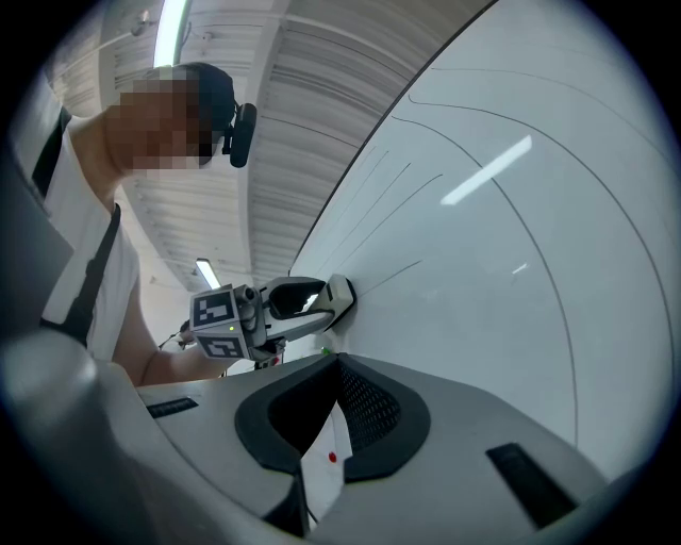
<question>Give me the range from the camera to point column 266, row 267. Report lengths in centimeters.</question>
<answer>291 cm.</answer>
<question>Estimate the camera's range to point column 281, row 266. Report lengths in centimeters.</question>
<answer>292 cm.</answer>
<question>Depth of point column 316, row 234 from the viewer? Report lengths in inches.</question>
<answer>21 in.</answer>
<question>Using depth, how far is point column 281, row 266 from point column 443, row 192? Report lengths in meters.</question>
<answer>3.02 m.</answer>
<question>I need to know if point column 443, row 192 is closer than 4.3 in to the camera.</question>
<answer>No.</answer>
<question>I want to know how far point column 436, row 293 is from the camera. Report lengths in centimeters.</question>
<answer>14 cm.</answer>
